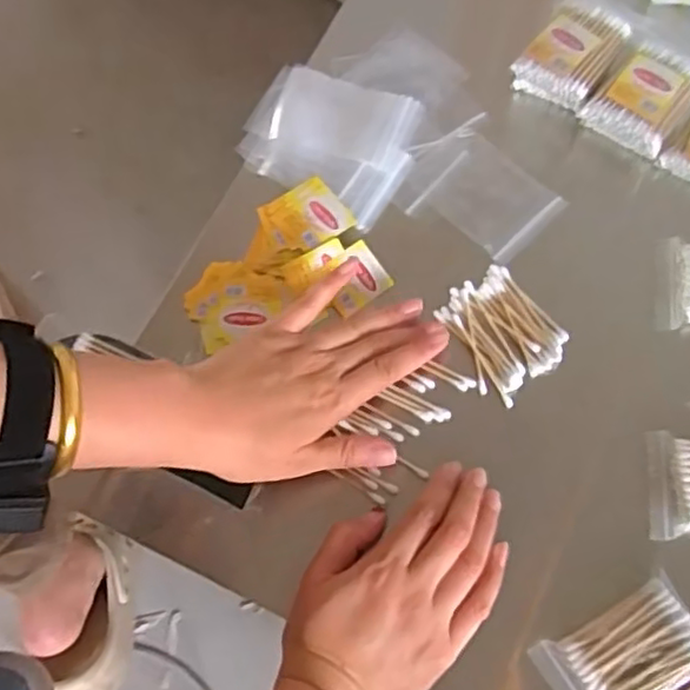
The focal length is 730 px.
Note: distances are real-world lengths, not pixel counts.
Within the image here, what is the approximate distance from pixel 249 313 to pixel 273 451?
0.13m

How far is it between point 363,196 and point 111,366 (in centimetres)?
22.1

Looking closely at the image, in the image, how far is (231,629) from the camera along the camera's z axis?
0.88 metres

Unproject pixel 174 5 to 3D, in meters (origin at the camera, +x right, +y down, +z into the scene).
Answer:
(-0.261, -0.527, 1.152)

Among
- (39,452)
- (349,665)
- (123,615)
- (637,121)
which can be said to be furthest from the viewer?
(123,615)

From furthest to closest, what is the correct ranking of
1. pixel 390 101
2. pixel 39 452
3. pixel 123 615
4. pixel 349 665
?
pixel 123 615
pixel 390 101
pixel 349 665
pixel 39 452

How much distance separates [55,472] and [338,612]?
0.545 feet

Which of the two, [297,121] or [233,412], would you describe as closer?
[233,412]

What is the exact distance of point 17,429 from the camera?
343 mm

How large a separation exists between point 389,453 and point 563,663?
0.510 ft

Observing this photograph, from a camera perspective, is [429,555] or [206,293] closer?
[429,555]

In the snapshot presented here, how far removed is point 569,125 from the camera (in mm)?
532

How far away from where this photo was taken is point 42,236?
107.8 centimetres

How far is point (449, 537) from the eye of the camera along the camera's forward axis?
411mm

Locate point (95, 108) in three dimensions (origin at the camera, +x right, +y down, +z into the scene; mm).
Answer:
(-372, -356, 1131)

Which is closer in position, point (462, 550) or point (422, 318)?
point (462, 550)

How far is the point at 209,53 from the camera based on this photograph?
3.725ft

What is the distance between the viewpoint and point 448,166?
523 millimetres

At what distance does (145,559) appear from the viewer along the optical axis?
883 mm

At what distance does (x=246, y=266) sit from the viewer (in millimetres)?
515

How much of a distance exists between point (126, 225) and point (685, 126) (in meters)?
0.80

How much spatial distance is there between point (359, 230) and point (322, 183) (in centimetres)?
4.5

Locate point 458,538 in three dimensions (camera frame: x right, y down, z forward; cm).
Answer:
(6.5, 11.1, 41.0)
